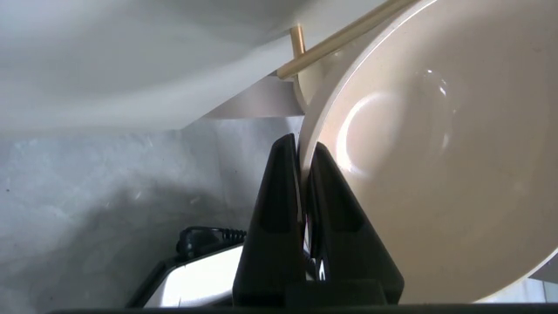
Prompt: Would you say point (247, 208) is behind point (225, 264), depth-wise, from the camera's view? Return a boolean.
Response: true

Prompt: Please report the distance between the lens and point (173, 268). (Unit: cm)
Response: approx. 49.4 cm

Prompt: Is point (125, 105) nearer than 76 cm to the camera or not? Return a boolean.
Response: true

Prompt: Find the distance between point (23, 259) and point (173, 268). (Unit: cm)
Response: approx. 32.3 cm

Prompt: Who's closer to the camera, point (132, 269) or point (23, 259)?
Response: point (23, 259)

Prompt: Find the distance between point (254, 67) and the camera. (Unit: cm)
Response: approx. 26.6 cm

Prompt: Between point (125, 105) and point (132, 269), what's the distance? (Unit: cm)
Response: approx. 49.9 cm

